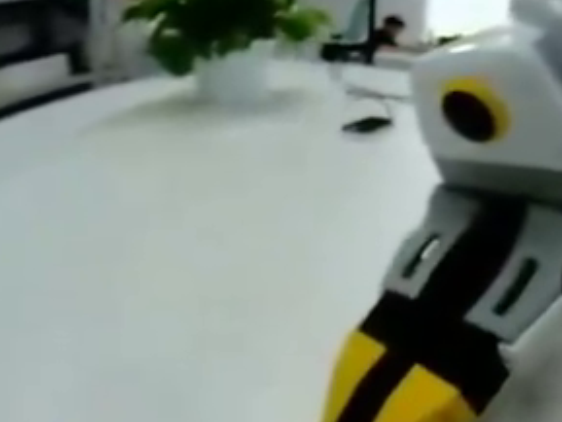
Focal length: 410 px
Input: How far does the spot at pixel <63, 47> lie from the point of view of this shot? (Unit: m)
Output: approximately 2.375 m
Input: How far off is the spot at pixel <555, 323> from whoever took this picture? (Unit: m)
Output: approximately 0.114 m
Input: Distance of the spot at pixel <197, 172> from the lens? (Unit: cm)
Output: approximately 42.3 cm
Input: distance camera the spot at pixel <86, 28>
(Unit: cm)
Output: approximately 241.4 cm
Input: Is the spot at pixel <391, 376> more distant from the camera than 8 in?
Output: no
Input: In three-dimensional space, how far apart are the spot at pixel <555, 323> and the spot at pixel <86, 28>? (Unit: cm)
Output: approximately 300.4 cm
